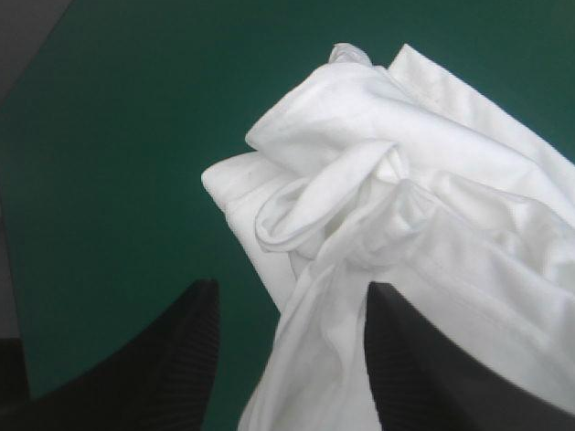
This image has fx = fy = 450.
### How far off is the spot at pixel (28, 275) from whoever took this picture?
Approx. 443mm.

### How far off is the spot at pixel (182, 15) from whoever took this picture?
Approx. 374mm.

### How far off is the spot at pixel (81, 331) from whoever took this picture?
Approx. 378mm.

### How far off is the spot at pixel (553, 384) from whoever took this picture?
Approx. 181mm.

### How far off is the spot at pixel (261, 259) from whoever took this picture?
Approx. 258mm.

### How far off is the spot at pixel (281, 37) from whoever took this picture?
Approx. 303mm.

